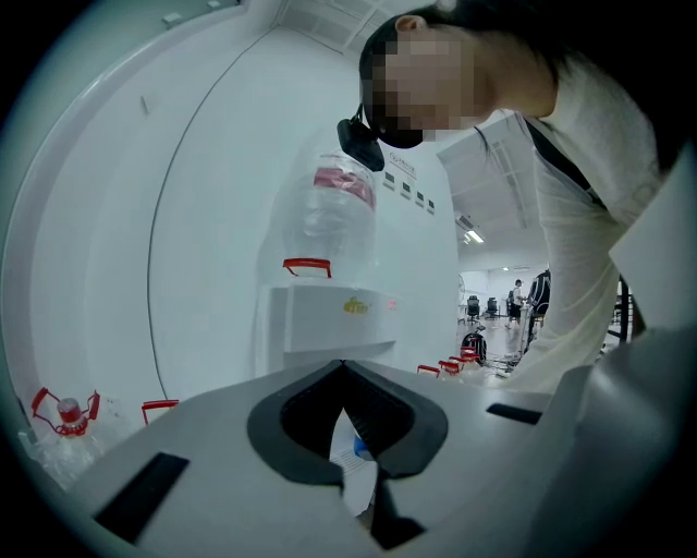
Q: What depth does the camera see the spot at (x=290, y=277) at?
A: 396mm
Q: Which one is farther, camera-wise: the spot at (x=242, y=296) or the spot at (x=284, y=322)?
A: the spot at (x=242, y=296)
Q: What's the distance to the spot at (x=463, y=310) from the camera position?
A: 5294mm
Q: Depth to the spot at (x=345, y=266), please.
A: 383mm
